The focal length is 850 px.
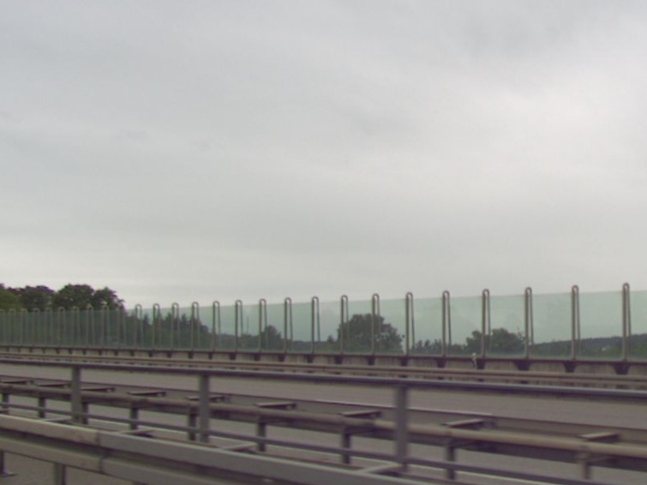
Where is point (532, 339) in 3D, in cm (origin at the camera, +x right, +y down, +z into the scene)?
(750, 337, 2986)

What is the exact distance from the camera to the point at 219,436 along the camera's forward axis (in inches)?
516

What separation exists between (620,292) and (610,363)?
230 centimetres

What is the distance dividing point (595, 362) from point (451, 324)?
675 centimetres

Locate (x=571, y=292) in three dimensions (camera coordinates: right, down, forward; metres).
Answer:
(8.41, 1.65, 28.22)

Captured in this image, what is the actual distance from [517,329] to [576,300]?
2.66 m

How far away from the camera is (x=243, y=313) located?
42947 millimetres

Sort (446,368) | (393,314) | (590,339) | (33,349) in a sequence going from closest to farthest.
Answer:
(590,339) < (446,368) < (393,314) < (33,349)

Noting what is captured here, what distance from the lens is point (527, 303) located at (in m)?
29.9

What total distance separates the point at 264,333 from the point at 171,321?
7.96 metres

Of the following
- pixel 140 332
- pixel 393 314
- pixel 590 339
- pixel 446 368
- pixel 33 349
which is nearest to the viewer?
pixel 590 339

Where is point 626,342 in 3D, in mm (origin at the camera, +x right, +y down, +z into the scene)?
(9833, 3122, 26625)

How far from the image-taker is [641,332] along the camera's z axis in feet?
86.1

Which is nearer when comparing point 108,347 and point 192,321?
point 192,321

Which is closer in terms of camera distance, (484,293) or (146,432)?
(146,432)

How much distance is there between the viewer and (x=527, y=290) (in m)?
30.0

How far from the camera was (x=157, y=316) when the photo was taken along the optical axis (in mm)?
49624

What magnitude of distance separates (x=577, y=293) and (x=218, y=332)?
2205 cm

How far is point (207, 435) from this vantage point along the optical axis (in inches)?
526

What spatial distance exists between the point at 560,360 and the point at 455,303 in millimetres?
5293

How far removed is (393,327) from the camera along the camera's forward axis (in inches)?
1371

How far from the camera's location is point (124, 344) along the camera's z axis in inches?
2061

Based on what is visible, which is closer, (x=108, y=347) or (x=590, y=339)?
(x=590, y=339)
